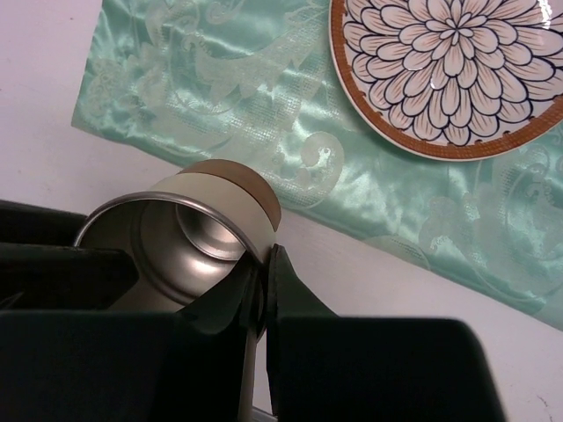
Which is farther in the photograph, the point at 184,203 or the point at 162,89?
the point at 162,89

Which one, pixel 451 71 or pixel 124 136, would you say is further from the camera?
pixel 124 136

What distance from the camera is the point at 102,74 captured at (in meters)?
0.311

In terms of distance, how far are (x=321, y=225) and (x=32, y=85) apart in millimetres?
304

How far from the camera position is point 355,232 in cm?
31.4

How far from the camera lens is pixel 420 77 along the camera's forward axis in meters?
0.284

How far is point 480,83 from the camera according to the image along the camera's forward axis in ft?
0.920

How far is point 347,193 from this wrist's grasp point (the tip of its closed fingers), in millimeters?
173

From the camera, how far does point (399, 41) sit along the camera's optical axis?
11.03 inches

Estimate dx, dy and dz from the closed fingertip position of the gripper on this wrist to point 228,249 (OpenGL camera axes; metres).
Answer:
(-0.023, -0.001, -0.037)

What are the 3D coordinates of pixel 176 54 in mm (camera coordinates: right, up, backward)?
(-93, 142, -300)

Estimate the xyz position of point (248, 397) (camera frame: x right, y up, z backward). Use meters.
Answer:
(-0.010, -0.054, -0.101)

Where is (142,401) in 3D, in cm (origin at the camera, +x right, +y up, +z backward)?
(-1.4, -1.8, -3.3)

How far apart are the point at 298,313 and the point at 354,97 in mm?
229

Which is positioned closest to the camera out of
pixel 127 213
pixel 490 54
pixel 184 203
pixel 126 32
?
pixel 184 203

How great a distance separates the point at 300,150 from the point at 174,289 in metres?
0.177

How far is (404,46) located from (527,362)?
12.61 inches

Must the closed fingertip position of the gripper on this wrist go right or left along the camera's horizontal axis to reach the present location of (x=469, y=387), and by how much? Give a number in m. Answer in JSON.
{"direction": "right", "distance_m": 0.023}

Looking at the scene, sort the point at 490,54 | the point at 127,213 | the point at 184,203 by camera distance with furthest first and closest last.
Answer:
the point at 490,54
the point at 127,213
the point at 184,203

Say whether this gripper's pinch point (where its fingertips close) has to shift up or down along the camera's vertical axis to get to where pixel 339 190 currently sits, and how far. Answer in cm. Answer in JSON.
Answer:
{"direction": "up", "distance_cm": 4.0}

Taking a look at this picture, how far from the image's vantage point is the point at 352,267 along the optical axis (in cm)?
33.0

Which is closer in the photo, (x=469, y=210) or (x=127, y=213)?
(x=127, y=213)

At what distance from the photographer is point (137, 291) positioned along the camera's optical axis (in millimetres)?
157

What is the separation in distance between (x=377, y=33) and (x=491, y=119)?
11.6 centimetres

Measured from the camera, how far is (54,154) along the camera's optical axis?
1.098 ft

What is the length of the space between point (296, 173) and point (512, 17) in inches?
8.26

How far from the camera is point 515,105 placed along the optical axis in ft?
0.901
